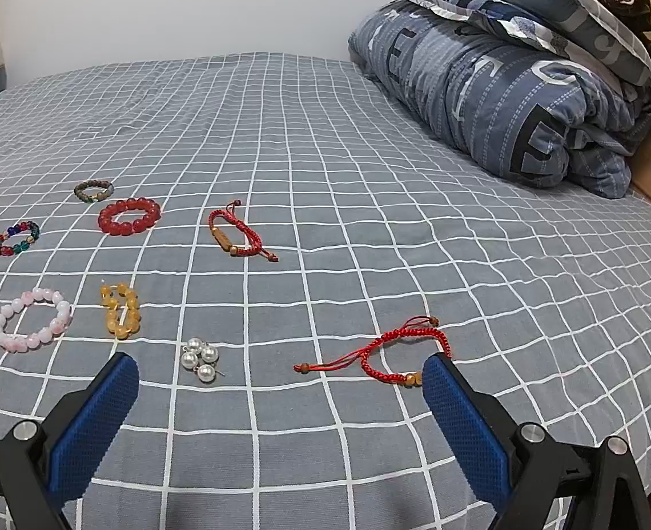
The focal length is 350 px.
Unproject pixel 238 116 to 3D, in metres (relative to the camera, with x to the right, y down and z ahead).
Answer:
(-0.182, -0.321, 0.697)

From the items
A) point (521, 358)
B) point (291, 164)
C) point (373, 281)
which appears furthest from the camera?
point (291, 164)

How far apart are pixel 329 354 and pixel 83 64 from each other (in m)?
1.380

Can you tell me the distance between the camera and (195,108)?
731 millimetres

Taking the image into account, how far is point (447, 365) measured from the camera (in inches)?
4.14

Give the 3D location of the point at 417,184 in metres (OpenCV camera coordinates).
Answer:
(0.127, -0.108, 0.464)

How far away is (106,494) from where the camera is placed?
0.431 feet

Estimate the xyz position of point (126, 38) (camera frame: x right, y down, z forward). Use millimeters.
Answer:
(-682, -812, 911)

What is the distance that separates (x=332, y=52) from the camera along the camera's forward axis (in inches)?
43.31

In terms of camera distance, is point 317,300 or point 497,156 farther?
point 497,156

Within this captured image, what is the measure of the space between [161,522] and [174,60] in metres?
1.282

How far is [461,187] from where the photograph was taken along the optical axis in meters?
0.468

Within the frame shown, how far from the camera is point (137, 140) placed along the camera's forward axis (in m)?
0.554

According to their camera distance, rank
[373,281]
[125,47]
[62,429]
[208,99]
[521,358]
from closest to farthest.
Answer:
[62,429], [521,358], [373,281], [208,99], [125,47]

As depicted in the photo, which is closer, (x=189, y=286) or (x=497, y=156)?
(x=189, y=286)

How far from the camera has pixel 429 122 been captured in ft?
2.421

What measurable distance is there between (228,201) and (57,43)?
123.9 centimetres

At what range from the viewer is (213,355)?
222mm

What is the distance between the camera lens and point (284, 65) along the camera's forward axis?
3.247ft

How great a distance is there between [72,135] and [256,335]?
673 millimetres

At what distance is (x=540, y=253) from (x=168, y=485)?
0.417 metres

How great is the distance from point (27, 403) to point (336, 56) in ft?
4.264

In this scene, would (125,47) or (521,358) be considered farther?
(125,47)
